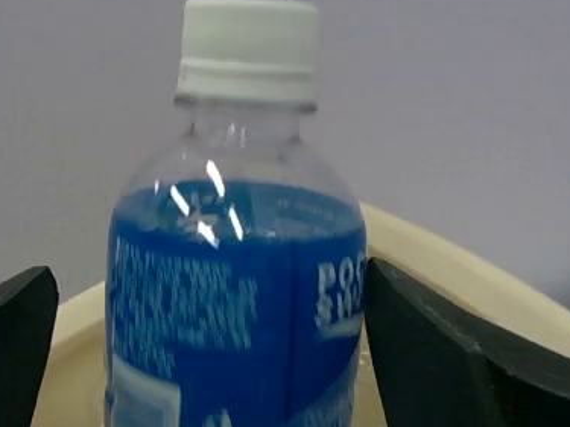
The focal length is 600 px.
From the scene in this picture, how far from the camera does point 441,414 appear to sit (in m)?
0.10

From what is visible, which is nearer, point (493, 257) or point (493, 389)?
point (493, 389)

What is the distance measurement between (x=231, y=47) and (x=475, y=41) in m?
0.36

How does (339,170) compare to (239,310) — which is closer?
(239,310)

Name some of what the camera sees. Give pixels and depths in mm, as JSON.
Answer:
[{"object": "bottle", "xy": [234, 333], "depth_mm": 114}, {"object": "bin", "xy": [470, 275], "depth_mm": 247}]

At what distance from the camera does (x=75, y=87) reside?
0.36m

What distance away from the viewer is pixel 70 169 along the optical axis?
38.4 cm

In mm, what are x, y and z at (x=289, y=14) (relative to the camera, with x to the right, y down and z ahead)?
(1, -42, 128)

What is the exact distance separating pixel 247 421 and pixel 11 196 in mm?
316

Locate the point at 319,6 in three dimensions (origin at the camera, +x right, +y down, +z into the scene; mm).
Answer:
(22, -136, 395)

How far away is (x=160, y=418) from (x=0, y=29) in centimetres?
29.8

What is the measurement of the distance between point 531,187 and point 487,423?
474mm

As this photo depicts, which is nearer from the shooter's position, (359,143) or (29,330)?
(29,330)

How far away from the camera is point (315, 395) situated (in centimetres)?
12.4

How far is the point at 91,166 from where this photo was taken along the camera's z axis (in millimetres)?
388

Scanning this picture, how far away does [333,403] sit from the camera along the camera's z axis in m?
0.13

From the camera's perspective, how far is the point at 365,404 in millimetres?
268

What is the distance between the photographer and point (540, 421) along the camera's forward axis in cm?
6.8
